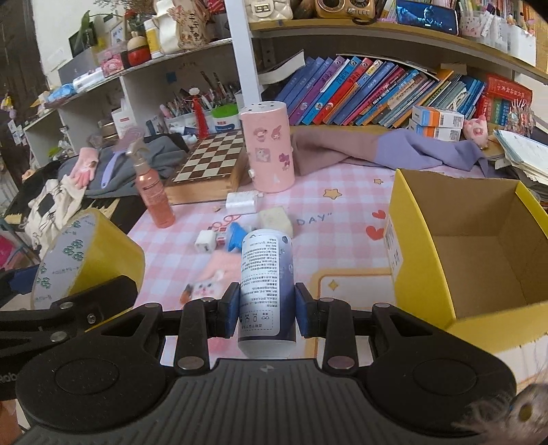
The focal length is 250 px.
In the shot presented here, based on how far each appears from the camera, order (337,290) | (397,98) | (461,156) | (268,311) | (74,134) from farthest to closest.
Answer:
1. (74,134)
2. (397,98)
3. (461,156)
4. (337,290)
5. (268,311)

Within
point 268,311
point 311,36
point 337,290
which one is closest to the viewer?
point 268,311

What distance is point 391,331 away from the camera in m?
0.067

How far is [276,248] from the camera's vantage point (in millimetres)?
139

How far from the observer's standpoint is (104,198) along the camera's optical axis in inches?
21.77

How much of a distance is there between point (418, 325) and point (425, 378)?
0.093 feet

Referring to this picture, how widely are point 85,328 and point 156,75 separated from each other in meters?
0.952

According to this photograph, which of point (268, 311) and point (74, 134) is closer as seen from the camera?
point (268, 311)

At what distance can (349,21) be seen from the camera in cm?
39.4

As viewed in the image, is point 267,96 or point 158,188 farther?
point 267,96

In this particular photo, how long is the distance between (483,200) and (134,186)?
683mm

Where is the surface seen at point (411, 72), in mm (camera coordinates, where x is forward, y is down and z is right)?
(484, -396, 372)

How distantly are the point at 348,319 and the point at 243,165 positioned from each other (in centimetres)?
51.2

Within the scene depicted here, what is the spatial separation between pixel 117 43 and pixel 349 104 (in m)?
0.740

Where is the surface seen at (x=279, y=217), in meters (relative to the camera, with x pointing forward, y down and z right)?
(0.394, -0.017, 0.022)

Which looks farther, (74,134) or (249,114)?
(74,134)

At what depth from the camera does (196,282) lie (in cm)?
32.5

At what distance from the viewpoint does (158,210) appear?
1.426 ft

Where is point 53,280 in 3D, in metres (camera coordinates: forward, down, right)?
(0.143, 0.040, -0.163)

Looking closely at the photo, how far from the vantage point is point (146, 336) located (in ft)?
0.210

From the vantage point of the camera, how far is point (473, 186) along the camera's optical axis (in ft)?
0.905

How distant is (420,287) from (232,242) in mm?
257

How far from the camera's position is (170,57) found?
0.557 meters
